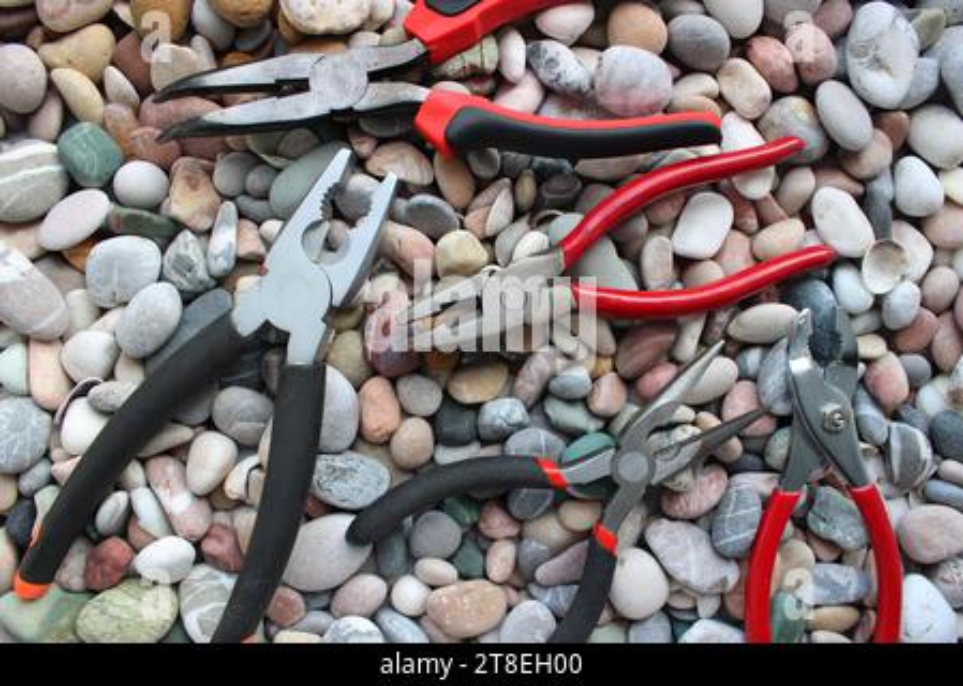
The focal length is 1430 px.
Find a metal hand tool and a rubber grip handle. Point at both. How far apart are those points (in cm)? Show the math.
Metal hand tool: at (200, 365), depth ≈ 44.2 cm
Rubber grip handle: at (554, 133), depth ≈ 45.5 cm
Gap in the image plane ≈ 13.2 cm
Depth gap = 45.5 - 44.2 = 1.3 cm
Total distance = sqrt(gap in the image plane^2 + depth gap^2) = sqrt(13.2^2 + 1.3^2) = 13.3 cm
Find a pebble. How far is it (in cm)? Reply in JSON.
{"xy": [324, 549], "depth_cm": 46.1}
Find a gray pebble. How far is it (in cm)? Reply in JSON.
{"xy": [736, 522], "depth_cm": 46.9}
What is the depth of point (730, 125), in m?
0.492
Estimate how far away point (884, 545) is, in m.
0.467
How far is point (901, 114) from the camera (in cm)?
49.8
